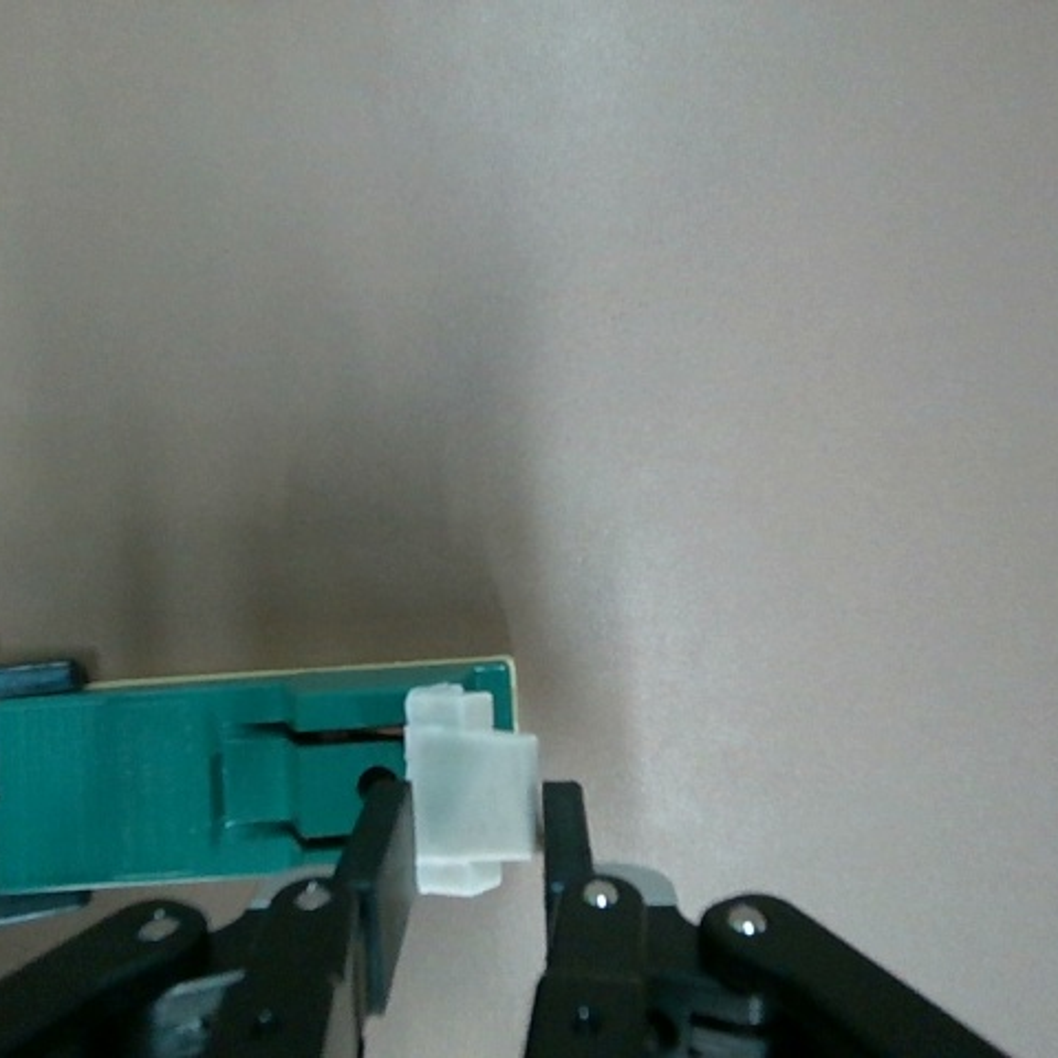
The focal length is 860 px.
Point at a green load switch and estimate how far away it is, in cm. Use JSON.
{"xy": [201, 776], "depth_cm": 18.9}
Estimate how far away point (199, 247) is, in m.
0.229
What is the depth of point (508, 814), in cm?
15.6
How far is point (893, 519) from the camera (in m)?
0.231
